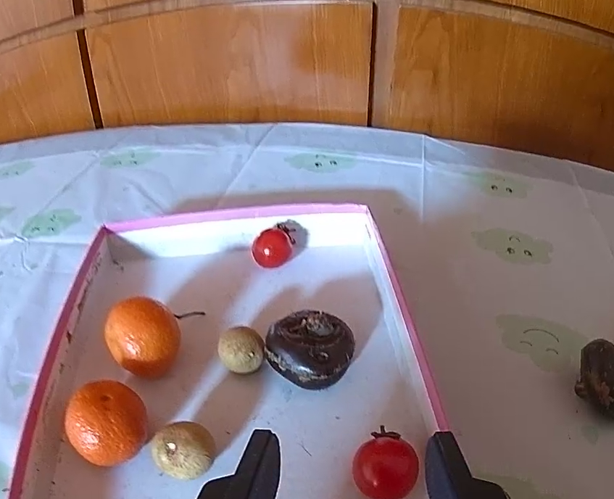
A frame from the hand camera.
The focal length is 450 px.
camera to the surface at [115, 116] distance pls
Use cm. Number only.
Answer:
55.4
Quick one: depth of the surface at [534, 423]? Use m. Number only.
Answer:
0.197
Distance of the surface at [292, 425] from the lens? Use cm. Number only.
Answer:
19.8
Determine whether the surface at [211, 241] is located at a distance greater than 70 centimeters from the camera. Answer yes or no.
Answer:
no
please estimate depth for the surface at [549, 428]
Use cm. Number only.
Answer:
19.4
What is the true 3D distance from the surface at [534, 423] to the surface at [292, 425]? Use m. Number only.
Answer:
0.126
